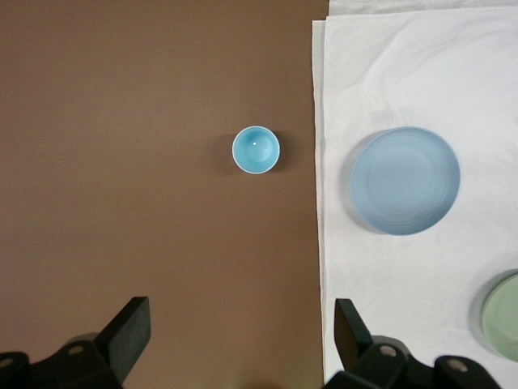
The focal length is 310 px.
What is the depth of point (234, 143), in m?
0.529
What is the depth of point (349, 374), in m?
0.088
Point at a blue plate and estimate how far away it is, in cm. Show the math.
Position in the image: (405, 176)
Opposite edges: (350, 181), (459, 181)
Span in pixels = 459 - 350 = 109 px
Real span ~ 19.6 cm
Depth = focal length * real span / span in pixels = 310 * 19.6 / 109 = 55.7 cm
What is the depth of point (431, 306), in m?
0.623
